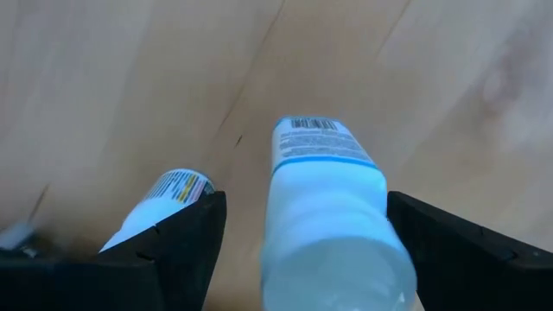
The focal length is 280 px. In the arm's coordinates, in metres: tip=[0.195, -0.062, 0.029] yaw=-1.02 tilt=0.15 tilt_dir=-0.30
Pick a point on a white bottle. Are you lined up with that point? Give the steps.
White bottle: pixel (337, 266)
Spot straight below the gripper: (304, 206)
Gap right in the image: about -0.002 m
Gap up in the image: about 0.007 m (measured in the arm's xy plane; from this camera angle, the point appears below the landing spot)
Image right, in the arm's axes = (cos(yaw), sin(yaw)) = (cos(-1.02), sin(-1.02)) = (0.523, -0.852)
Image up, in the arm's axes = (-sin(yaw), cos(yaw)) = (0.852, 0.523)
Move = gap right * image right + gap up * image up = -0.002 * (0.523, -0.852) + 0.007 * (0.852, 0.523) = (0.005, 0.005) m
New position = tip + move = (0.195, -0.062) + (0.005, 0.005) = (0.200, -0.057) m
Distance to move = sqrt(0.005^2 + 0.005^2) = 0.007 m
Lined up (within 0.02 m)? 0.007 < 0.02, so yes
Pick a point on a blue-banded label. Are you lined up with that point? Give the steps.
Blue-banded label: pixel (312, 138)
Spot straight below the gripper: (304, 206)
Gap right in the image: about 0.001 m
Gap up in the image: about 0.029 m
Image right, in the arm's axes = (cos(yaw), sin(yaw)) = (cos(-1.02), sin(-1.02)) = (0.523, -0.852)
Image up, in the arm's axes = (-sin(yaw), cos(yaw)) = (0.852, 0.523)
Move = gap right * image right + gap up * image up = 0.001 * (0.523, -0.852) + 0.029 * (0.852, 0.523) = (0.025, 0.014) m
New position = tip + move = (0.195, -0.062) + (0.025, 0.014) = (0.220, -0.048) m
Distance to move = sqrt(0.025^2 + 0.014^2) = 0.029 m
Lined up (within 0.02 m)? 0.029 >= 0.02, so no
